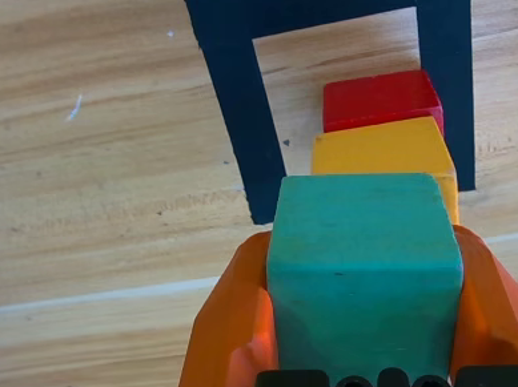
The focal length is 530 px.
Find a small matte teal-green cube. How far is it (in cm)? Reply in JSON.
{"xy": [362, 258], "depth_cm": 10.7}
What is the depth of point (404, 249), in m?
0.109
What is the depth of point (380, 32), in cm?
19.7
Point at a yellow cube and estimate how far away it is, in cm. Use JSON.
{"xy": [404, 145], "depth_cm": 15.9}
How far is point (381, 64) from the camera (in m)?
0.204
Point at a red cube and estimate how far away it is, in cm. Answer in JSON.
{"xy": [404, 95], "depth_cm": 18.5}
